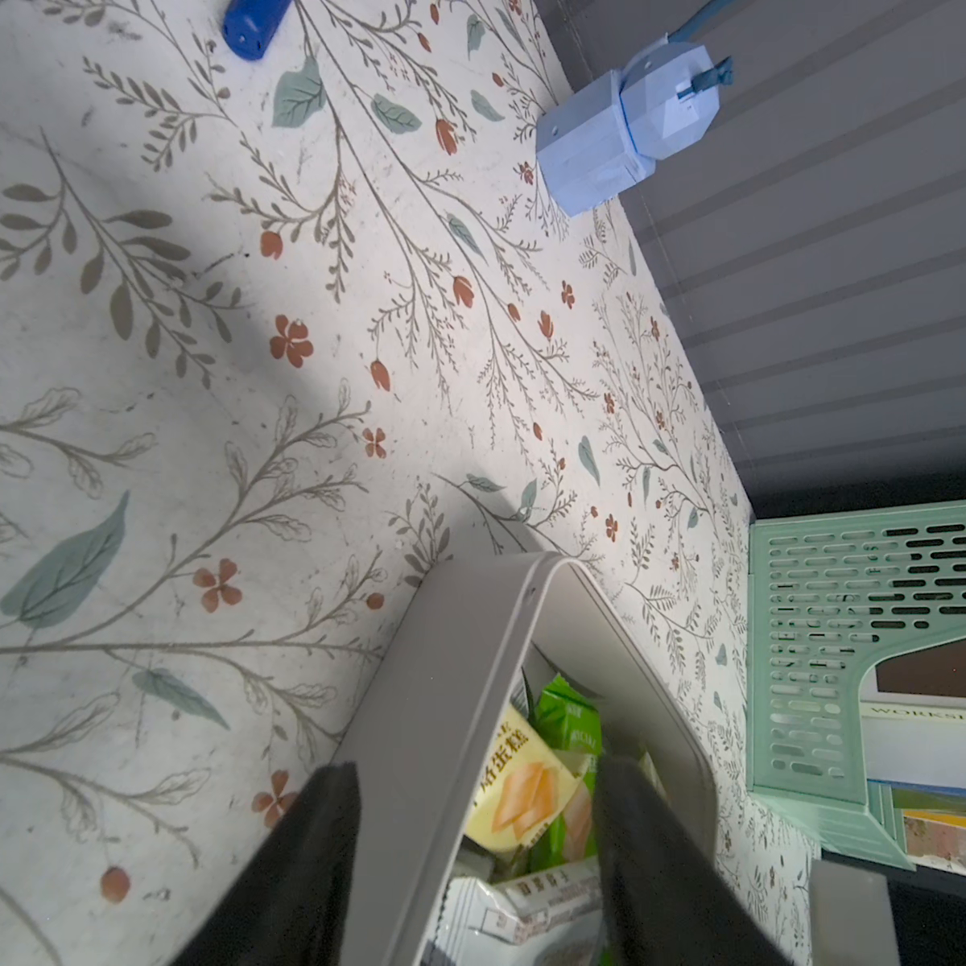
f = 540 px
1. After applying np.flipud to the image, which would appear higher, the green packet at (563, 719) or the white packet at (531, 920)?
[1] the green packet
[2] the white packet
[2]
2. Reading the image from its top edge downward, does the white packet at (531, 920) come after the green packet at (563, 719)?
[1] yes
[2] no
[1]
